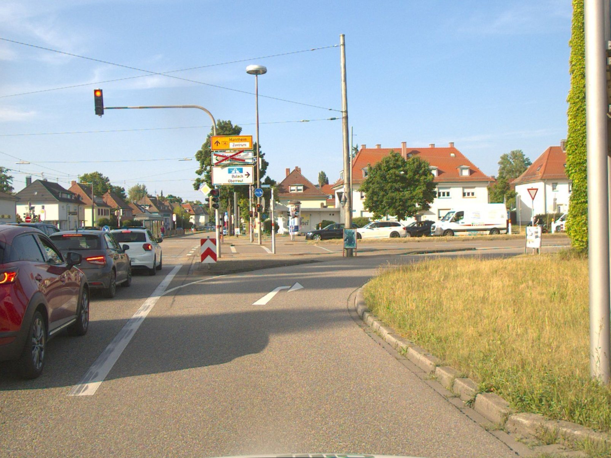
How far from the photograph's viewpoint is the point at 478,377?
586 centimetres

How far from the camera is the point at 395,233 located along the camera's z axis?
4723 cm

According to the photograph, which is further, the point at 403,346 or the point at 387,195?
the point at 387,195

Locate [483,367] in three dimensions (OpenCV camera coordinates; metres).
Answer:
(1.70, 1.27, 5.96)

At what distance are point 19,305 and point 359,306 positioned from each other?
6995 mm

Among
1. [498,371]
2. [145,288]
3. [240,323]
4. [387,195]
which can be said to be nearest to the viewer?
[498,371]

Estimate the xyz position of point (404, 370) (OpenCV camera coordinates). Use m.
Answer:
(1.06, 1.45, 6.65)

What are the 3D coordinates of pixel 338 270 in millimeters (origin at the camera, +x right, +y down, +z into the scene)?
(1128, 1330, 20857)

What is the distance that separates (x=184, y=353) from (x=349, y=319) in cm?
345

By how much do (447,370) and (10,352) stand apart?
4.25m

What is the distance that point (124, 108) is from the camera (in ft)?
94.8

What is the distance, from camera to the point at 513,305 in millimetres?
10345

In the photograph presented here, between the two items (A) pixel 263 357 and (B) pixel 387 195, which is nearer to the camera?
(A) pixel 263 357

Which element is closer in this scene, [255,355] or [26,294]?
[26,294]

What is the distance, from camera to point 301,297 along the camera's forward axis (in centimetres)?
1348

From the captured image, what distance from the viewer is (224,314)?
430 inches

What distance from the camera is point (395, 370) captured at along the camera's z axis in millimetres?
6590

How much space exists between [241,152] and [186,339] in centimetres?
2094

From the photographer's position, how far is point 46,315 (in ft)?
21.8

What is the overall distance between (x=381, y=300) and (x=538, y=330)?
133 inches

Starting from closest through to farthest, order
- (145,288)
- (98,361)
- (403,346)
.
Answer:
(98,361), (403,346), (145,288)

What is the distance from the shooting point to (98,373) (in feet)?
21.3

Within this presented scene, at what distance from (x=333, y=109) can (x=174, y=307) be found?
1764 centimetres
